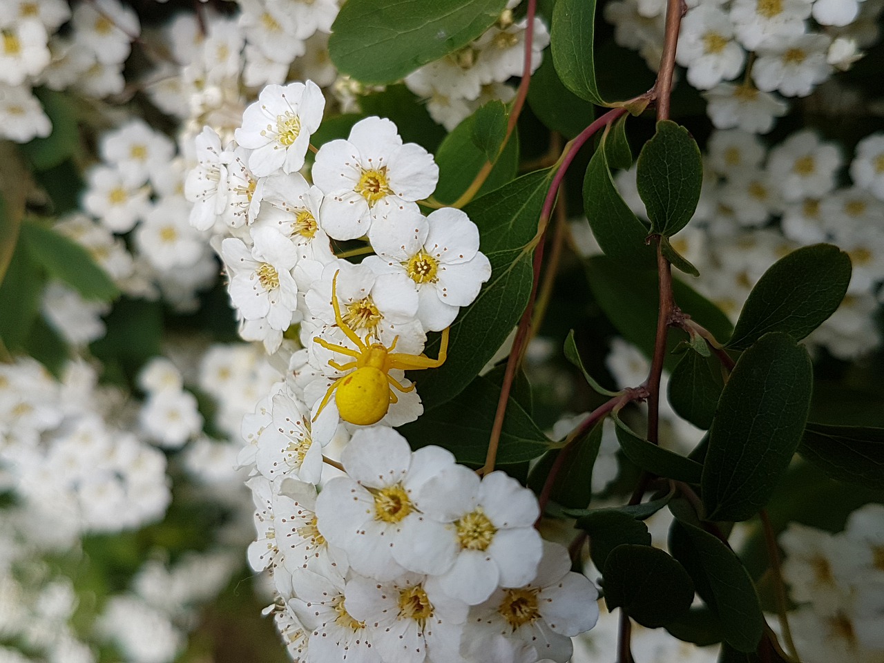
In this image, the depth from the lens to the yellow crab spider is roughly six centimetres.
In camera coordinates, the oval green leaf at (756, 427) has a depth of seven centimetres.
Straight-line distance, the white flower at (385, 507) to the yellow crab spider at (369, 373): one centimetre.
